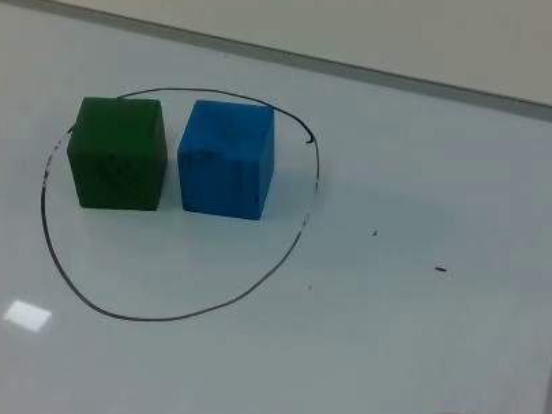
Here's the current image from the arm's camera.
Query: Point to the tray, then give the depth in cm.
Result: not in frame
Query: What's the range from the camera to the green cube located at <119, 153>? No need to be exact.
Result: 47 cm
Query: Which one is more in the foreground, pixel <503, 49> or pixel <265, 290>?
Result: pixel <265, 290>
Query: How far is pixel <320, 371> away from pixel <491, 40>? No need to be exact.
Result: 33 cm
